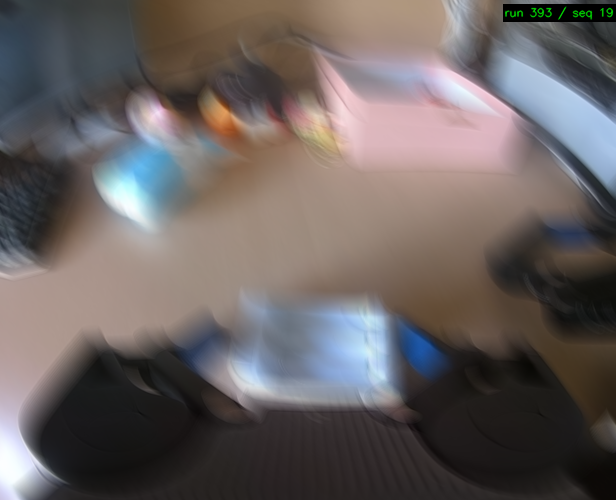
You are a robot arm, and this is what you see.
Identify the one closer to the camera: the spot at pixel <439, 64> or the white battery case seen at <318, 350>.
Comparing how far the spot at pixel <439, 64> and the white battery case seen at <318, 350> are from the camera, the nearer is the white battery case seen at <318, 350>.
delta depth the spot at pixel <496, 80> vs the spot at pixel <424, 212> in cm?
In this image, the spot at pixel <496, 80> is behind the spot at pixel <424, 212> by roughly 12.2 cm.
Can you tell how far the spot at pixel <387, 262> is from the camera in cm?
The spot at pixel <387, 262> is at a depth of 18.8 cm.
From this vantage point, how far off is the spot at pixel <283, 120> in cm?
The image puts the spot at pixel <283, 120> at a depth of 31.2 cm.
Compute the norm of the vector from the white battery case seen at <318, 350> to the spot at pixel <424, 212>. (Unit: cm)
From the white battery case seen at <318, 350> to the spot at pixel <424, 212> it is 14.6 cm.
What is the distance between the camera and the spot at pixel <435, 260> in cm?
The spot at pixel <435, 260> lies at roughly 18.9 cm from the camera.
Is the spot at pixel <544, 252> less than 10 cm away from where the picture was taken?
no
